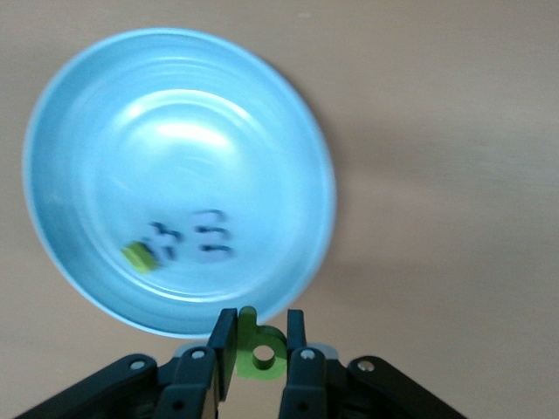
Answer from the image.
Question: From this vantage point, how far off is the blue plate at (175, 130) (millimetres)? Number only.
Answer: 224

Question: the depth at pixel (443, 341) (millimetres)? Number only.
Answer: 252

Question: How far off is pixel (500, 210) from whoever took this picture (millimetres)? Number only.
Answer: 223

Question: Pixel (62, 398) or pixel (129, 39), which one's closer?
Answer: pixel (62, 398)

Question: Range to pixel (210, 119) (millimetres)? Number only.
Answer: 220

Question: What's the depth to pixel (257, 140) (millimetres)? Number only.
Answer: 220

Question: Need depth of pixel (126, 406) from the camera. (Unit: millimetres) Number only.
Answer: 104

